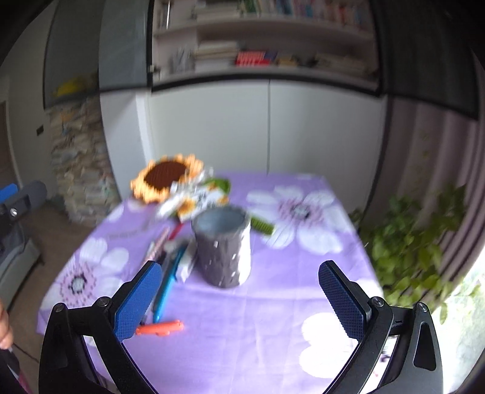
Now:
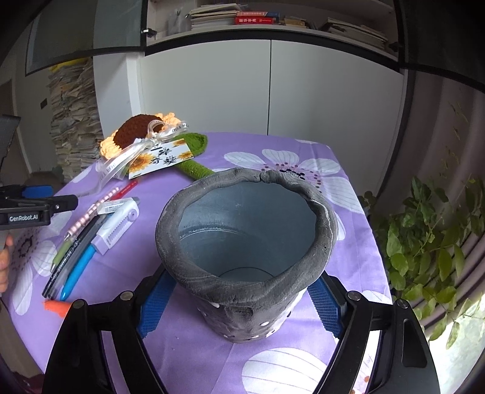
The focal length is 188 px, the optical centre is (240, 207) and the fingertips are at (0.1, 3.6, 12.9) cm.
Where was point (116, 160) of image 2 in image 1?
[165, 205]
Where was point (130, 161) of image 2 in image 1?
[178, 205]
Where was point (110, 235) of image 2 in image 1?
[189, 266]
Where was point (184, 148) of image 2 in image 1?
[219, 193]
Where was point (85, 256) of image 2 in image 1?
[169, 286]
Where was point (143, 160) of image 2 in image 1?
[188, 204]
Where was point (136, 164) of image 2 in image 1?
[183, 207]
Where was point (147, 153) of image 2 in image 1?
[190, 198]
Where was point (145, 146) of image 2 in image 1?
[188, 192]
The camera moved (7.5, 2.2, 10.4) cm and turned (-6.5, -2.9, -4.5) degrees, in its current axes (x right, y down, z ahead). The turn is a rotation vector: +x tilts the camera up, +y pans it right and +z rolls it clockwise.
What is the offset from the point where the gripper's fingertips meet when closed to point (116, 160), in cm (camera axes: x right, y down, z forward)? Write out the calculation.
In image 1: (165, 205)
Lens distortion: too large to triangulate
Depth by eye ≈ 24.6 cm
Right of the camera ≈ -19.9 cm
Down from the camera ≈ -7.6 cm
Offset = (right, down, depth) − fingertips = (-19.9, -7.6, 24.6) − (0.1, 3.6, 12.9) = (-20.0, -11.2, 11.7) cm
Between the fingers? no
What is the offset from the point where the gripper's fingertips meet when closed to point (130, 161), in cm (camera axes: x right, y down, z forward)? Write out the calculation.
In image 1: (178, 205)
Lens distortion: too large to triangulate
Depth by eye ≈ 26.1 cm
Right of the camera ≈ -17.9 cm
Down from the camera ≈ -7.6 cm
Offset = (right, down, depth) − fingertips = (-17.9, -7.6, 26.1) − (0.1, 3.6, 12.9) = (-18.0, -11.2, 13.2) cm
Between the fingers? no
